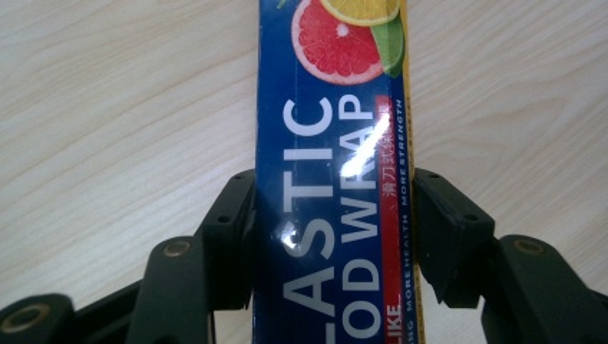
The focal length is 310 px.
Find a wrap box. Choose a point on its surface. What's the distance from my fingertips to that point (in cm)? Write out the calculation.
Where the fingertips would meet: at (330, 192), depth ≈ 11.4 cm
Wrap box: at (333, 179), depth ≈ 9.0 cm
Forward = object depth − fingertip depth = 9.0 − 11.4 = -2.4 cm
Right of the fingertips ≈ -0.1 cm
Down from the fingertips ≈ -0.5 cm
Total distance = √(forward² + right² + down²) = √((-2.4)² + (-0.1)² + (-0.5)²) = 2.5 cm
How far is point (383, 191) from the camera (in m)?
0.089
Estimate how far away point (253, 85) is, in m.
0.186
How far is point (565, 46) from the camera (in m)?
0.207
